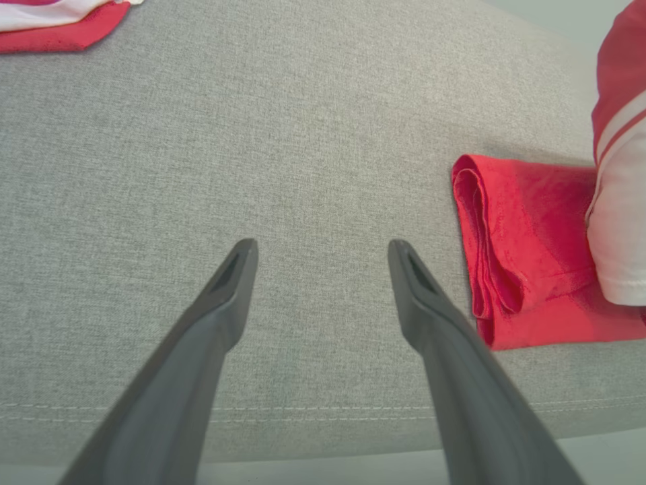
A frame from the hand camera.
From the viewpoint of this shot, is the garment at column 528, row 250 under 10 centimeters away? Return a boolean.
false
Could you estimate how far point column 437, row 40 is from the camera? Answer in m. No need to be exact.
around 0.31 meters
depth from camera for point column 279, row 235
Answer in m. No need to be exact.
around 0.19 meters
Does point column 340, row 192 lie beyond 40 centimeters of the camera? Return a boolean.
false
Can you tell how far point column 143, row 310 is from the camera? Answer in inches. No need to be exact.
around 6 inches
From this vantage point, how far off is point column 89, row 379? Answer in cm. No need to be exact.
around 15 centimeters
